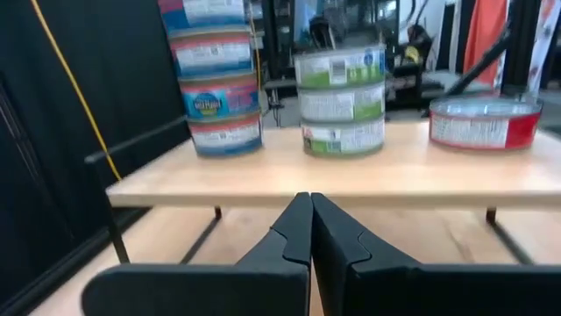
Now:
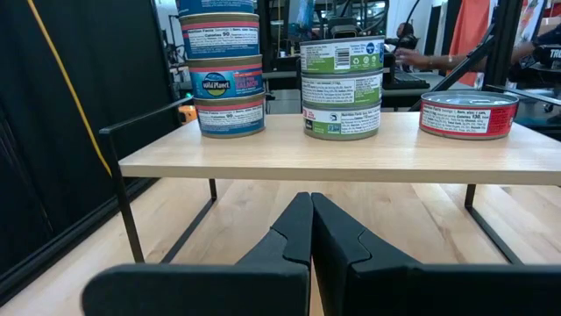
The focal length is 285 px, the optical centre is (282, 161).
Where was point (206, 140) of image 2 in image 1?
[201, 163]
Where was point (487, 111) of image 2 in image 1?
[504, 122]
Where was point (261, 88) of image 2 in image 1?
[257, 105]
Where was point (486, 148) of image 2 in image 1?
[504, 164]
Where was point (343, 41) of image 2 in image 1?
[337, 54]
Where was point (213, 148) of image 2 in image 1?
[208, 172]
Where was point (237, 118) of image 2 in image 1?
[232, 139]
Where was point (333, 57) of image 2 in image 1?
[328, 71]
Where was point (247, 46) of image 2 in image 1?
[238, 63]
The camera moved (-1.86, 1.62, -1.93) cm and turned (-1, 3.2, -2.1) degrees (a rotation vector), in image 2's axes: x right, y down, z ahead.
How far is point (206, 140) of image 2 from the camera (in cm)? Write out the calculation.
Match in image 1: (201, 163)
Lens distortion: small
Corrected for the turn = (201, 163) rotated by (1, -3.2, 2.1) degrees = (184, 155)
Parallax in x = 184 − 206 = -22 px
Pixels from centre = 184 − 282 = -98 px
Depth = (focal length × move right − pixels from centre × move ahead) ÷ parallax = (285 × (-1.86) − (-98) × (-1.93)) ÷ (-22) = (-530.1 − 189.14) ÷ (-22) = -719.24 ÷ (-22) = 32.7 cm
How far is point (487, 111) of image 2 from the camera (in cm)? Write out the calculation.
Match in image 1: (504, 122)
Lens distortion: small
Corrected for the turn = (504, 122) rotated by (1, -3.2, 2.1) degrees = (481, 126)
Parallax in y = 126 − 111 = 15 px
Pixels from centre = 126 − 161 = -35 px
Depth = (focal length × move down − pixels from centre × move ahead) ÷ parallax = (285 × 1.62 − (-35) × (-1.93)) ÷ 15 = (461.7 − 67.55) ÷ 15 = 394.15 ÷ 15 = 26.3 cm
